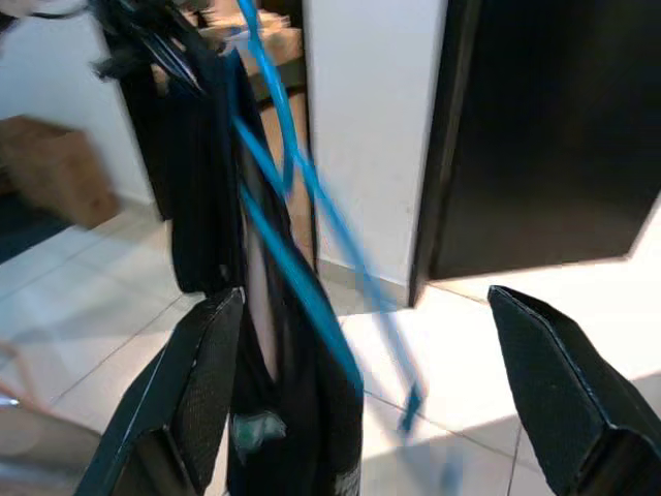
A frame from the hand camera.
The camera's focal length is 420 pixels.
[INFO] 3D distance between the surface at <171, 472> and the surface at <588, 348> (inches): 3.2
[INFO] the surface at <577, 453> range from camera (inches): 2.8
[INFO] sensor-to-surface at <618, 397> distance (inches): 2.8
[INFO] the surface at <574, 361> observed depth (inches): 3.1
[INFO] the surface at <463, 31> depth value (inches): 36.3
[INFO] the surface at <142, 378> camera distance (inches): 3.0
